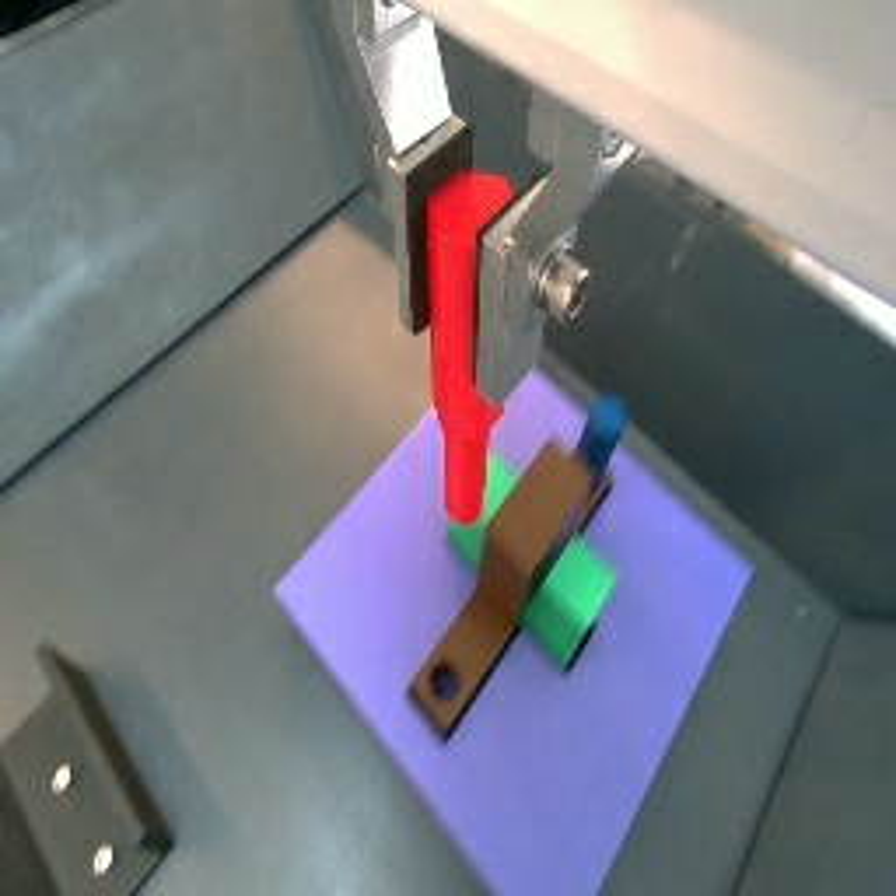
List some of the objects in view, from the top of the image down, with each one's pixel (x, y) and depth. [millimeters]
1. blue peg: [603, 428], 336 mm
2. brown bracket: [558, 495], 300 mm
3. purple square board: [547, 775], 316 mm
4. black metal bracket: [82, 820], 340 mm

